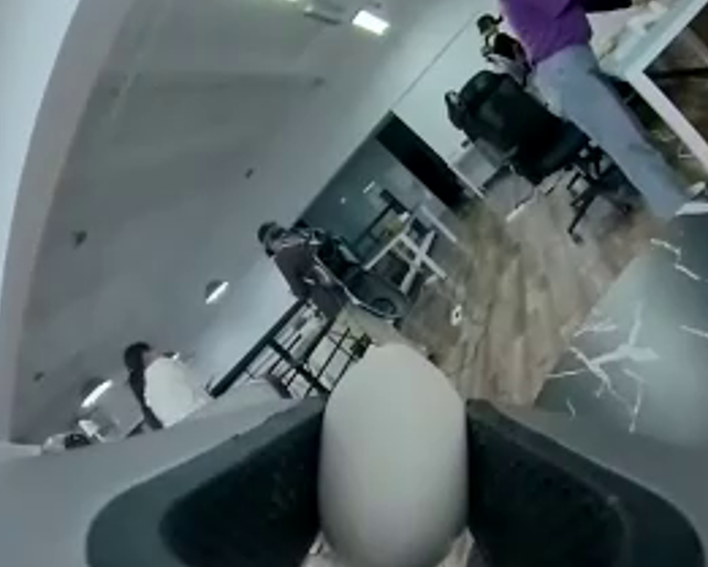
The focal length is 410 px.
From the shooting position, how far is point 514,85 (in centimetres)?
226.1

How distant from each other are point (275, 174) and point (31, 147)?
4.82 m

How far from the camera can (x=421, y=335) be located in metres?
3.76

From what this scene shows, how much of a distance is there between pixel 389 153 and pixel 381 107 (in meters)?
0.68

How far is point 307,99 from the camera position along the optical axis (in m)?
5.58

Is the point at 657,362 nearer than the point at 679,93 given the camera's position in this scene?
Yes

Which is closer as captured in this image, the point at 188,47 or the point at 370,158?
the point at 188,47

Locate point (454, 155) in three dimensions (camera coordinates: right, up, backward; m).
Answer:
(1.385, 1.752, -5.384)

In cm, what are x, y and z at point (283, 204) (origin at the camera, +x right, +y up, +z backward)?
(-105.9, 114.1, -601.5)

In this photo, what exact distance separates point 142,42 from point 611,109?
3108mm

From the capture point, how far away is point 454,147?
5.36 metres

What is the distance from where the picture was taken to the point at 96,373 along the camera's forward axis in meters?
5.52

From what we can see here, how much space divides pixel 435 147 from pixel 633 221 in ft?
13.02

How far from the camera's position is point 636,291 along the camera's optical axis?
0.41 meters

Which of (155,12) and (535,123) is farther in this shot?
(155,12)

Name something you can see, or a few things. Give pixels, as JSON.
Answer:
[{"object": "soap", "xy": [394, 462]}]

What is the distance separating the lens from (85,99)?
52.64 inches

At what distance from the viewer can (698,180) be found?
57.07 inches
